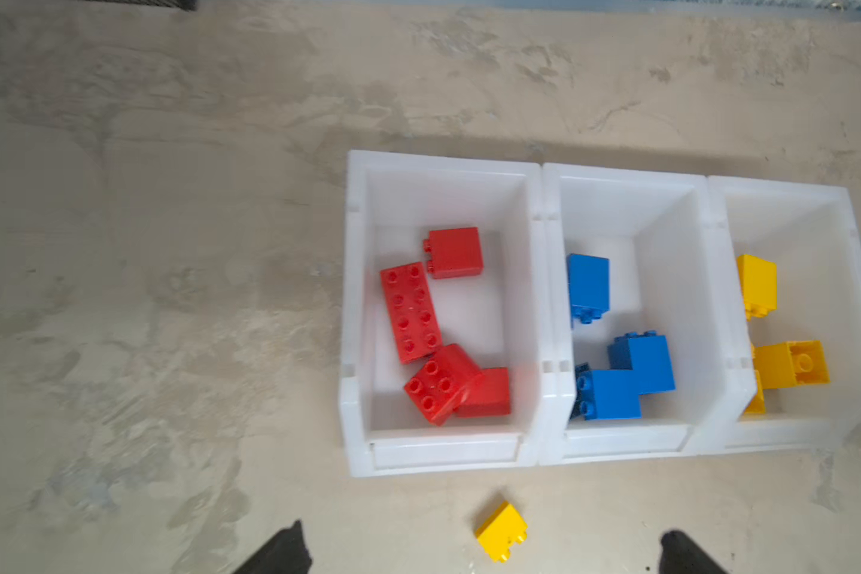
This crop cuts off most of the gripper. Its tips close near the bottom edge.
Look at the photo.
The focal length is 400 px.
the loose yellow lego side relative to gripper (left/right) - Right.
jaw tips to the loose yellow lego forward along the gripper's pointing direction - 0.12 m.
